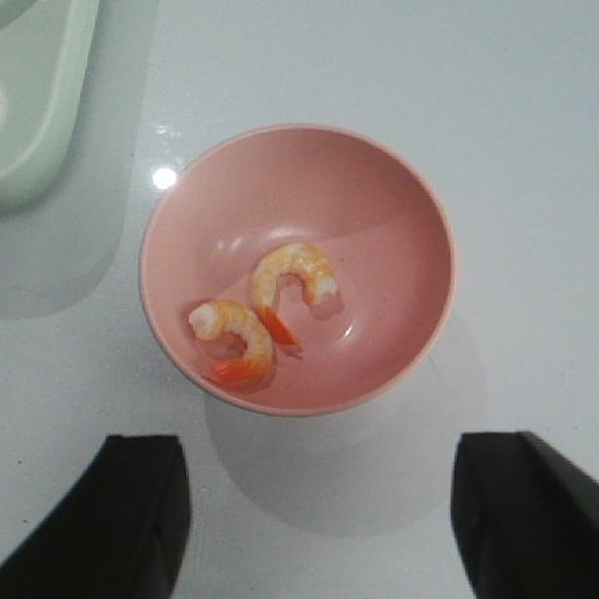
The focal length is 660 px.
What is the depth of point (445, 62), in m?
0.392
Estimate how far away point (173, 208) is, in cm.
29.9
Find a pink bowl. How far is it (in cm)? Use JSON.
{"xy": [275, 186], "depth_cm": 32.6}
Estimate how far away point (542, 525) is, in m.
0.091
